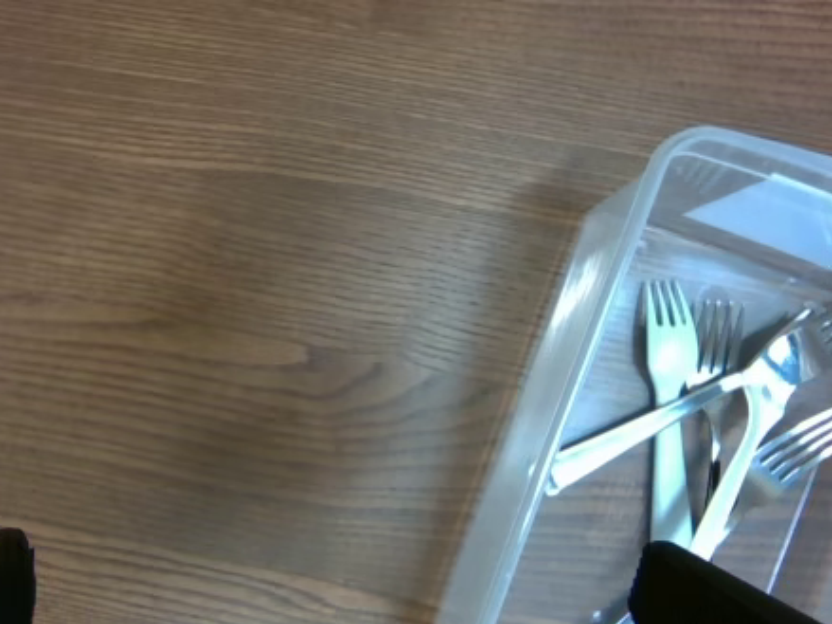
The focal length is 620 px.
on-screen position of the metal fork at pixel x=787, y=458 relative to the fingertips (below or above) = above
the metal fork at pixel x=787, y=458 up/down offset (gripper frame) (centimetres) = 12.5 down
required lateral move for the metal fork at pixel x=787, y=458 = right
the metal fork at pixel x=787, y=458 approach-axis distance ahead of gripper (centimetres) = 19.4
